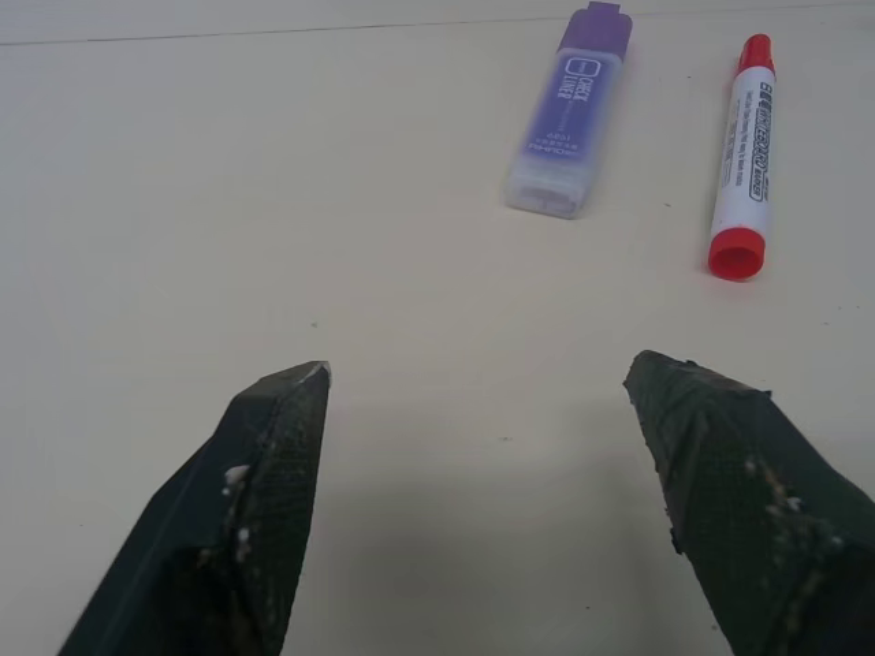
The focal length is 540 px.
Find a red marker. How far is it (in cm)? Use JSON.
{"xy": [745, 156], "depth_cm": 16.5}
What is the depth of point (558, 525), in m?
0.11
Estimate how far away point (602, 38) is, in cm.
20.5
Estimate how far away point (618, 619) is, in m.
0.09
